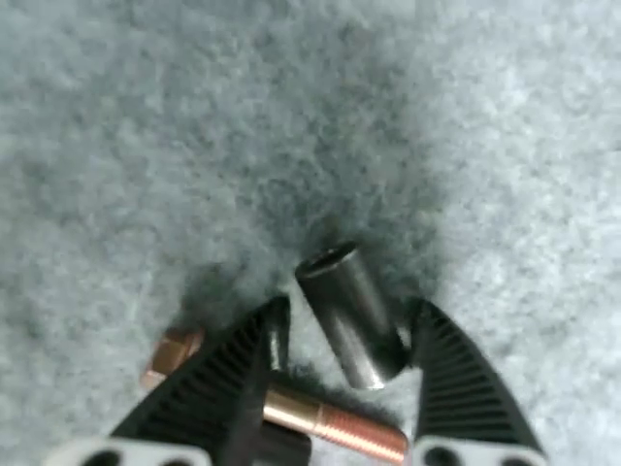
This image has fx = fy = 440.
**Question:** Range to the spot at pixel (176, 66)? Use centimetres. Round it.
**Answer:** I'd estimate 12 centimetres.

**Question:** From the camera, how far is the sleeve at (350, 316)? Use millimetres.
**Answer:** 115 millimetres.

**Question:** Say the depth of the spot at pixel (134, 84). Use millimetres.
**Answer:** It's roughly 117 millimetres from the lens.

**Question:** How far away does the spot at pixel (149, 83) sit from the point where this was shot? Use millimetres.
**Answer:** Estimated at 117 millimetres.

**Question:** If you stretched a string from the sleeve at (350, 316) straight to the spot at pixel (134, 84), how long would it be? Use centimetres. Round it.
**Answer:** Best guess: 8 centimetres.

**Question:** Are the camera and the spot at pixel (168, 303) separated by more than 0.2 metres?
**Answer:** No.

